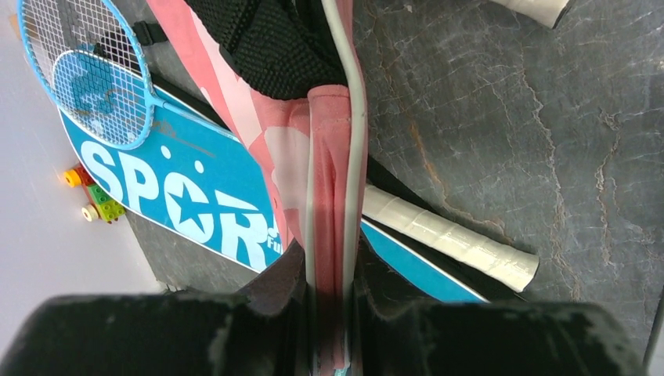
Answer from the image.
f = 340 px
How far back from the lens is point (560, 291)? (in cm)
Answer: The camera is 26.2 cm from point (560, 291).
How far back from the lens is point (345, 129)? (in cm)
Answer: The camera is 8.4 cm from point (345, 129).
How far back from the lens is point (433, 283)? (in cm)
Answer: The camera is 29.7 cm from point (433, 283).
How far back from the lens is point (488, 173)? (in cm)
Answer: The camera is 25.0 cm from point (488, 173).
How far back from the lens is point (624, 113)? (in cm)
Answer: The camera is 19.7 cm from point (624, 113).
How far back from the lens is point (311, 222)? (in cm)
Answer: The camera is 9.1 cm from point (311, 222).
